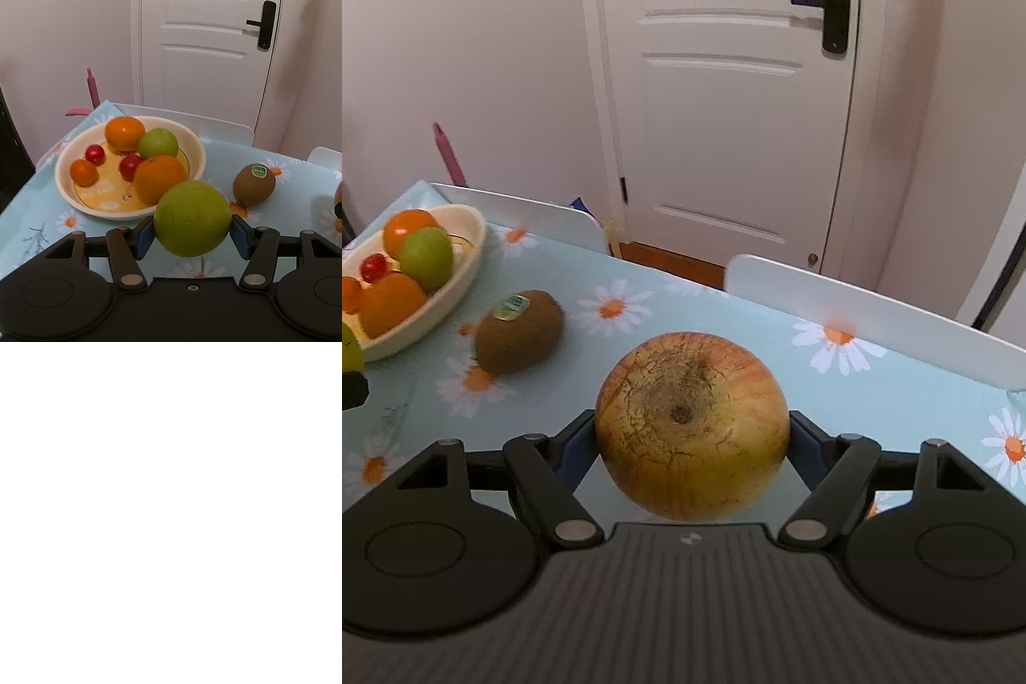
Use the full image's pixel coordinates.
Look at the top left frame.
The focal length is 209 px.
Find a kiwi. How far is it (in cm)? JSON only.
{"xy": [254, 185], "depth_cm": 23.4}
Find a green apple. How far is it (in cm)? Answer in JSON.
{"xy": [192, 218], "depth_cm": 12.1}
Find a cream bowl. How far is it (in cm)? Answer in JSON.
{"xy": [65, 191], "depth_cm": 20.1}
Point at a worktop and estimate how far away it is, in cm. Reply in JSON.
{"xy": [302, 216], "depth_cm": 24.1}
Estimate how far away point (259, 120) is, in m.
1.195
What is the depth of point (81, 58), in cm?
72.5
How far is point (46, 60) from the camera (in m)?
0.542
